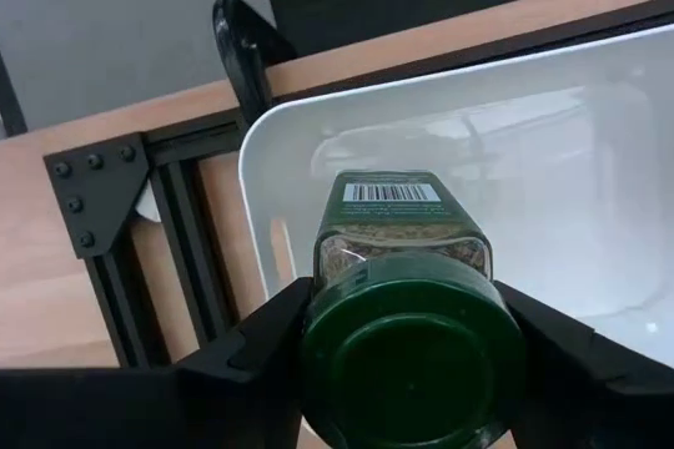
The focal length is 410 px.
Prompt: What distance is the green lid @ (407, 327) from the camera at?
(A) 12.2 cm
(B) 2.3 cm
(C) 7.1 cm
(D) 4.1 cm
Response: (C)

